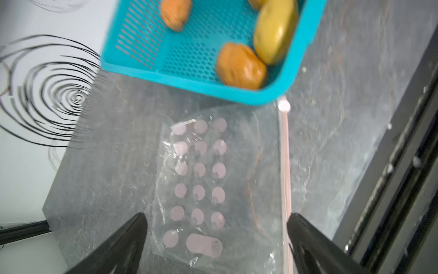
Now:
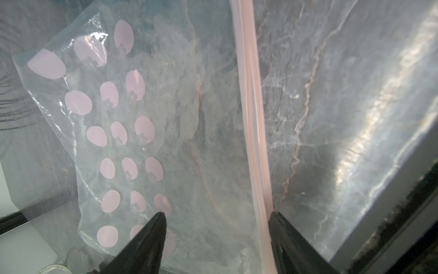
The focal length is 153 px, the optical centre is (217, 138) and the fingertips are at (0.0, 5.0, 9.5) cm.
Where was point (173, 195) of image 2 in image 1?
[228, 214]
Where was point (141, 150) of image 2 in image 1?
[212, 182]
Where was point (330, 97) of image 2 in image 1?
[318, 174]
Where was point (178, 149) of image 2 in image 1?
[239, 185]
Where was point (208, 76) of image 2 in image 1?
[264, 152]
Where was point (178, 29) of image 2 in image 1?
[251, 130]
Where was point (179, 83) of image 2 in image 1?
[247, 152]
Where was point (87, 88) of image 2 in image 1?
[189, 141]
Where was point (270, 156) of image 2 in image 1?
[291, 195]
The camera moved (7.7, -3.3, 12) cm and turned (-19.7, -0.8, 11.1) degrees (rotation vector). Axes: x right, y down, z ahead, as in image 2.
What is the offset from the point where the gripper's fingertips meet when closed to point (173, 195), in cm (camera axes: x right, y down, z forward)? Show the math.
Match in image 1: (228, 214)
Lens distortion: small
With the camera's turn undone = (228, 214) rotated by (19.7, 0.8, -11.1) degrees = (237, 153)
Disparity in x = 237 - 173 = 64 px
Pixels from centre = 237 - 217 = 20 px
Depth = (focal length · move right - pixels from centre · move ahead) / disparity = (153 · 7.7 - 20 · 12) / 64 = (1178.1 - 240) / 64 = 938.1 / 64 = 14.7 cm
Right of the camera ≈ -4.2 cm
Down from the camera ≈ 5.1 cm
Offset = (right, down, depth) - fingertips = (-4.2, 5.1, 14.7) - (0.0, 5.0, 9.5) = (-4.2, 0.1, 5.2) cm
Between the fingers? no
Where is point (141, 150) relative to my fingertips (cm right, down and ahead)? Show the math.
Match in image 1: (212, 182)
Lens distortion: small
With the camera's turn undone = (212, 182) rotated by (19.7, 0.8, -11.1) degrees = (218, 128)
Disparity in x = 218 - 141 = 77 px
Pixels from centre = 218 - 217 = 1 px
Depth = (focal length · move right - pixels from centre · move ahead) / disparity = (153 · 7.7 - 1 · 12) / 77 = (1178.1 - 12) / 77 = 1166.1 / 77 = 15.1 cm
Right of the camera = (x - centre x) · depth / focal length = (141 - 217) · 15.1 / 153 = -7.5 cm
Down from the camera = (y - centre y) · depth / focal length = (150 - 138) · 15.1 / 153 = 1.2 cm
Offset = (right, down, depth) - fingertips = (-7.5, 1.2, 15.1) - (0.0, 5.0, 9.5) = (-7.5, -3.8, 5.6) cm
Between the fingers? no
